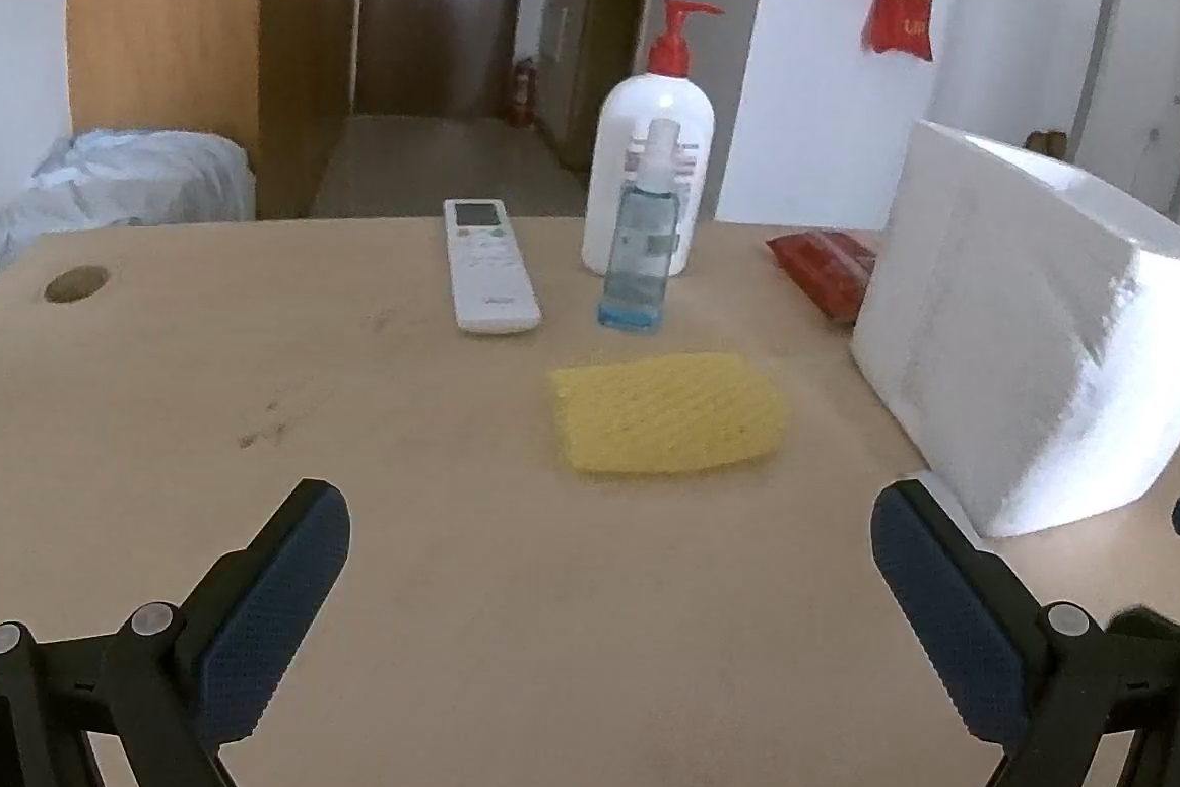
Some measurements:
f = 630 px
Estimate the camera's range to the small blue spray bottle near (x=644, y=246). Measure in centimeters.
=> 36.4
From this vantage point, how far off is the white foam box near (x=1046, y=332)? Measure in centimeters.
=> 22.3
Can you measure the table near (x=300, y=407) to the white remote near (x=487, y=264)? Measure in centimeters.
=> 16.1
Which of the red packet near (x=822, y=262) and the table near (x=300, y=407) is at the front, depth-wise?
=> table
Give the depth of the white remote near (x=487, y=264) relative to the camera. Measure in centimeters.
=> 39.9
